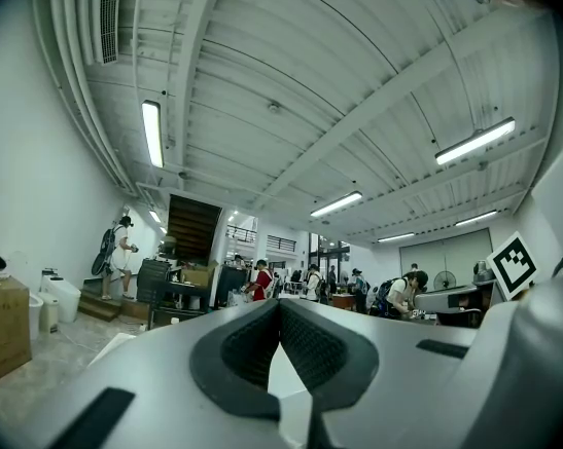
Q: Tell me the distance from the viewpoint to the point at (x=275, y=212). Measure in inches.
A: 157.0
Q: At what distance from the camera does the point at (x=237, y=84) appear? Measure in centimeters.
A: 119.0
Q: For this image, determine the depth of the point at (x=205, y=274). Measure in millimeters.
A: 2714
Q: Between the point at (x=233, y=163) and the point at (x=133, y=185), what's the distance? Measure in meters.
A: 2.320
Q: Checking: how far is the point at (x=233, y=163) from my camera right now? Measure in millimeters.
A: 2391
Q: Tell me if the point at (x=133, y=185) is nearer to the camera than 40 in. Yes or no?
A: no
